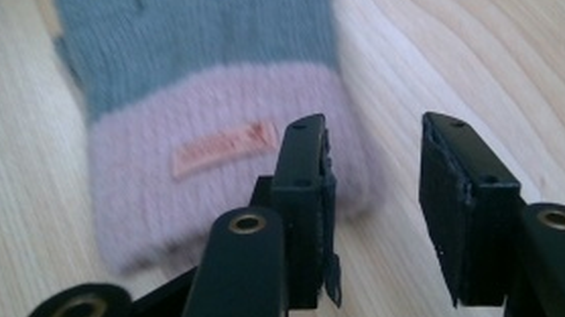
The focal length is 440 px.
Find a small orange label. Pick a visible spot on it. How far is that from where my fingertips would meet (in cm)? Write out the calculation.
Where the fingertips would meet: pixel (371, 153), depth ≈ 11.2 cm
Small orange label: pixel (246, 141), depth ≈ 13.2 cm
Ahead = object depth − fingertip depth = 13.2 − 11.2 = 2.0 cm
Right of the fingertips ≈ -3.6 cm
Down from the fingertips ≈ -0.2 cm
Distance = √(ahead² + right² + down²) = √(2.0² + (-3.6)² + (-0.2)²) = 4.1 cm
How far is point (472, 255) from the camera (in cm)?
7.5
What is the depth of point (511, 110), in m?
0.181
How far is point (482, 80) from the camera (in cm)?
18.6
